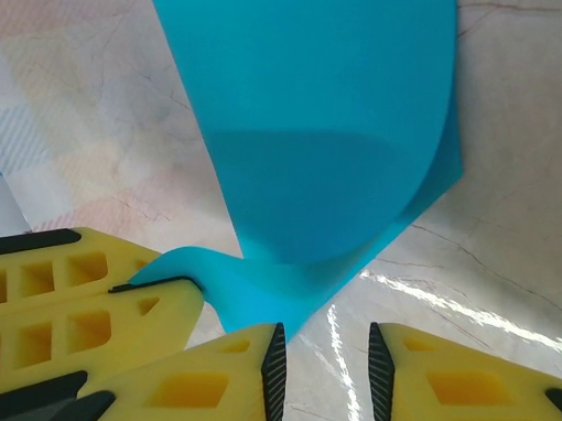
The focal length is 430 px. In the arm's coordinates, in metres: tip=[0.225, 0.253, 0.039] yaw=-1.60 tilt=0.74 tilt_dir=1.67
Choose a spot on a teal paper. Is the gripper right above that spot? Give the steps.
Teal paper: pixel (309, 25)
Going straight down, the gripper lands at: (406, 269)
Gap right in the picture ≈ -0.030 m
Gap up in the picture ≈ 0.057 m
Picture right, in the arm's axes = (cos(yaw), sin(yaw)) = (cos(-1.60), sin(-1.60)) = (-0.029, -1.000)
Picture up, in the arm's axes = (-sin(yaw), cos(yaw)) = (1.000, -0.029)
Move = gap right × picture right + gap up × picture up = -0.030 × (-0.029, -1.000) + 0.057 × (1.000, -0.029) = (0.058, 0.028) m
Target = tip + move = (0.225, 0.253) + (0.058, 0.028) = (0.283, 0.281) m
Distance to move = √(0.058² + 0.028²) = 0.064 m
Lined up (within 0.02 m)? 0.064 ≥ 0.02, so no
